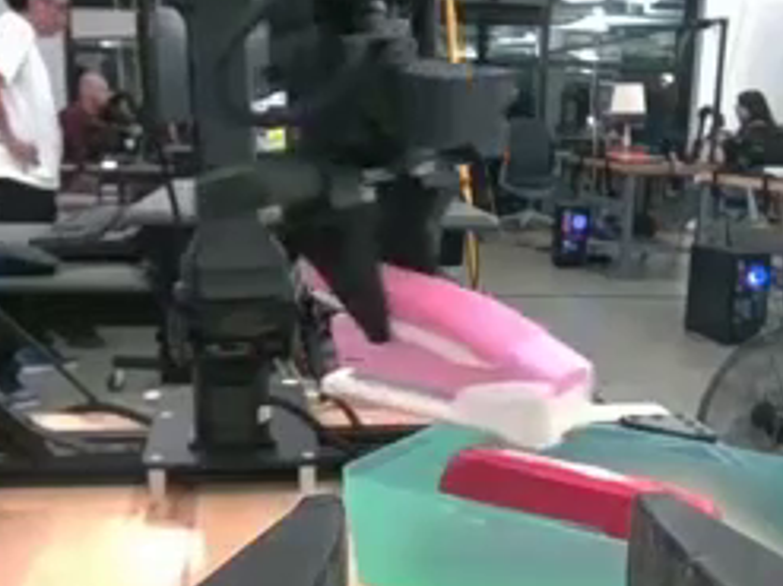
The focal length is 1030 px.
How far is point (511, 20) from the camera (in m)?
5.574
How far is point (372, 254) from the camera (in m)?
0.502
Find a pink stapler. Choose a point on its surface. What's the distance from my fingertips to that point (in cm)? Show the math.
Where the fingertips would meet: pixel (499, 534), depth ≈ 10.9 cm
Pink stapler: pixel (467, 369), depth ≈ 51.1 cm
Forward = object depth - fingertip depth = 51.1 - 10.9 = 40.2 cm
Right of the fingertips ≈ 2.3 cm
Down from the fingertips ≈ -1.4 cm
Distance = sqrt(forward^2 + right^2 + down^2) = sqrt(40.2^2 + 2.3^2 + (-1.4)^2) = 40.3 cm
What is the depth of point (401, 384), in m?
0.531
